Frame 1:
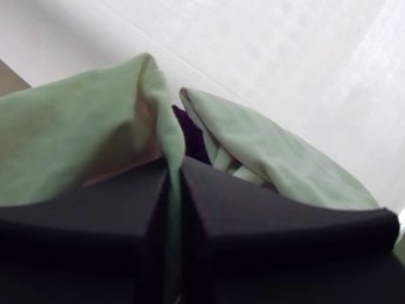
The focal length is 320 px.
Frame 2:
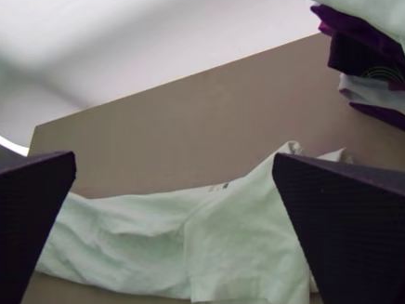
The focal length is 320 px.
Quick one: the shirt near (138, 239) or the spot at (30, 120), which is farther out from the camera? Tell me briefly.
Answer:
The spot at (30, 120), by depth.
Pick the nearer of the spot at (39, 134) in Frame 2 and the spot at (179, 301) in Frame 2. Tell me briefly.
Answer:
The spot at (179, 301) in Frame 2, it seems.
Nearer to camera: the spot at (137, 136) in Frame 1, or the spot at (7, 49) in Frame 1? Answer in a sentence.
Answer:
It looks like the spot at (137, 136) in Frame 1 is nearer.
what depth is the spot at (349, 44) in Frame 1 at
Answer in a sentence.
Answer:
It's about 559mm away.
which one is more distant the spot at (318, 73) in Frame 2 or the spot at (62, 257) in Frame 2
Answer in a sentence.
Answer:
The more distant is the spot at (62, 257) in Frame 2.
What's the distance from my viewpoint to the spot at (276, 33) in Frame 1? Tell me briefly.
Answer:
Roughly 560mm from the viewpoint.
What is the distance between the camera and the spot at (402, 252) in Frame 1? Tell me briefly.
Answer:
Somewhere near 653mm.
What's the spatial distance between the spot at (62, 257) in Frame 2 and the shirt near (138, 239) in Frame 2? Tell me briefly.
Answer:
About 226mm, straight-line.
